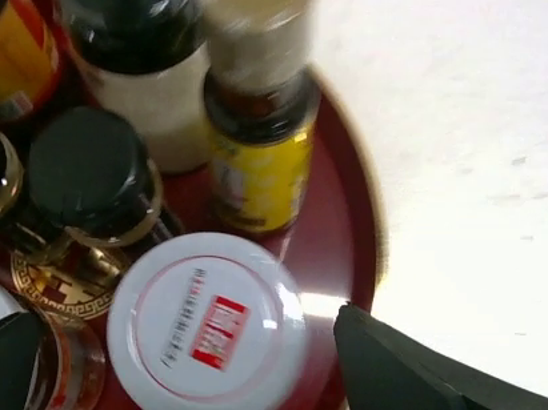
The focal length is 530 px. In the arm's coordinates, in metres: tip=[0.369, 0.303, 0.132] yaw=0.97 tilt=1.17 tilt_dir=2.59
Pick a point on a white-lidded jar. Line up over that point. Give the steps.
White-lidded jar: at (207, 329)
Going straight down, the gripper lands at: (189, 328)
Error right in the image ≈ 0.005 m
Error up in the image ≈ 0.000 m
Image right, in the arm's axes = (cos(yaw), sin(yaw)) = (cos(0.97), sin(0.97)) = (0.565, 0.825)
Image up, in the arm's axes = (-sin(yaw), cos(yaw)) = (-0.825, 0.565)
Move = error right × image right + error up × image up = 0.005 × (0.565, 0.825) + 0.000 × (-0.825, 0.565) = (0.003, 0.004) m
Goal = tip + move = (0.369, 0.303) + (0.003, 0.004) = (0.372, 0.307) m
Length of the move = √(0.003² + 0.004²) = 0.005 m
Lined up already (within 0.02 m)? 0.005 < 0.02, so yes
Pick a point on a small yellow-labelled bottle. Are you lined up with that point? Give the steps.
Small yellow-labelled bottle: at (260, 93)
Going straight down, the gripper lands at: (189, 328)
Error right in the image ≈ 0.025 m
Error up in the image ≈ 0.059 m
Image right, in the arm's axes = (cos(yaw), sin(yaw)) = (cos(0.97), sin(0.97)) = (0.565, 0.825)
Image up, in the arm's axes = (-sin(yaw), cos(yaw)) = (-0.825, 0.565)
Move = error right × image right + error up × image up = 0.025 × (0.565, 0.825) + 0.059 × (-0.825, 0.565) = (-0.035, 0.054) m
Goal = tip + move = (0.369, 0.303) + (-0.035, 0.054) = (0.334, 0.357) m
Length of the move = √((-0.035)² + 0.054²) = 0.064 m
Lined up (within 0.02 m)? 0.064 ≥ 0.02, so no
